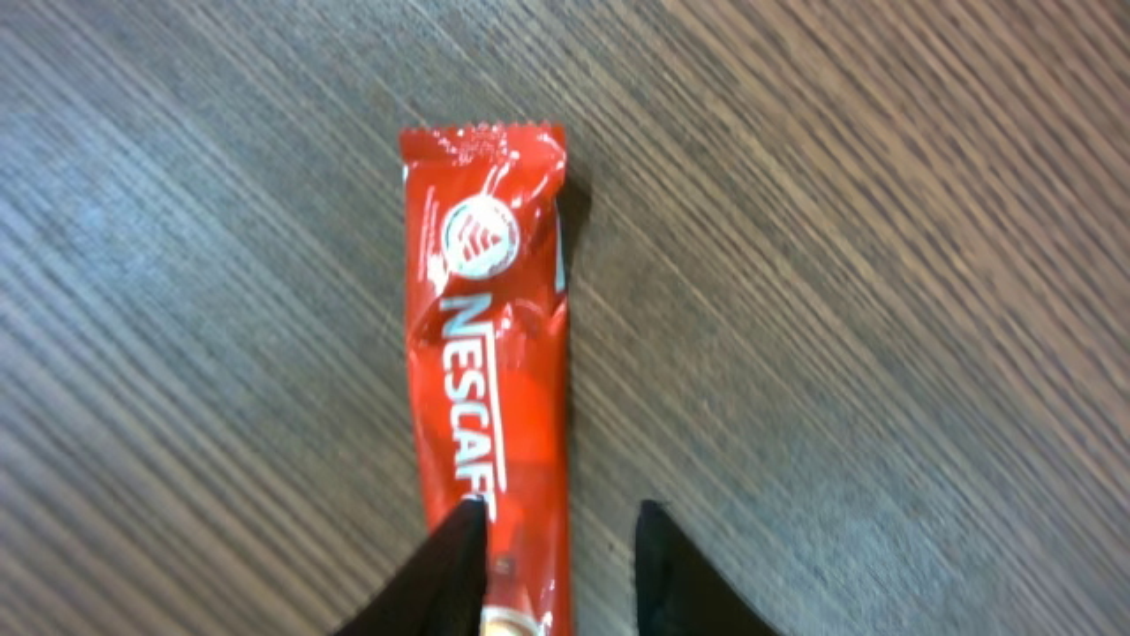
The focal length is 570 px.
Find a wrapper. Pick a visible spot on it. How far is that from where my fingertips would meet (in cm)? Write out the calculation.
Where the fingertips would meet: at (558, 526), depth ≈ 9.5 cm
Wrapper: at (484, 170), depth ≈ 10.4 cm
Forward = object depth - fingertip depth = 10.4 - 9.5 = 0.9 cm
Right of the fingertips ≈ -1.3 cm
Down from the fingertips ≈ -6.1 cm
Total distance = √(forward² + right² + down²) = √(0.9² + (-1.3)² + (-6.1)²) = 6.3 cm
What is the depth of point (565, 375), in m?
0.12
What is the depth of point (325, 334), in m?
0.12
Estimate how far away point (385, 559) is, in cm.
13.0
